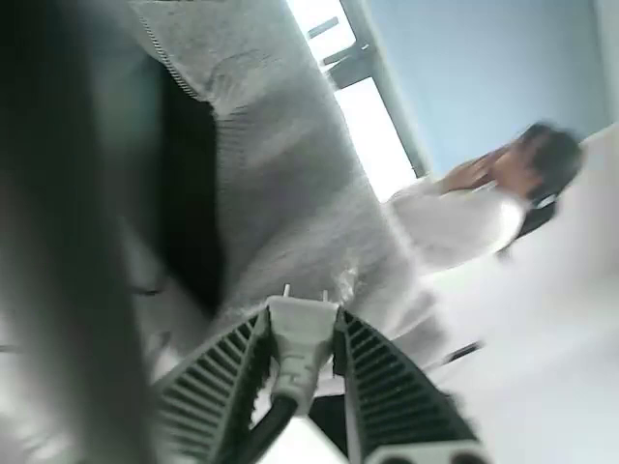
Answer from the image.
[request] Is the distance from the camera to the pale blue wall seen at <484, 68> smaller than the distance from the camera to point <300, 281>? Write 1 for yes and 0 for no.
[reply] 0
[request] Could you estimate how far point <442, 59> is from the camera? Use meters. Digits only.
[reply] 2.148
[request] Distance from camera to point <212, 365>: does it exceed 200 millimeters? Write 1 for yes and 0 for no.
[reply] 0
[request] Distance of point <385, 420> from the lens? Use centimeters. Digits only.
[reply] 8.6
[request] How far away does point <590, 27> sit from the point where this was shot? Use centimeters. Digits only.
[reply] 218.1
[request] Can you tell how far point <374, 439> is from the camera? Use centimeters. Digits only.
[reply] 8.3
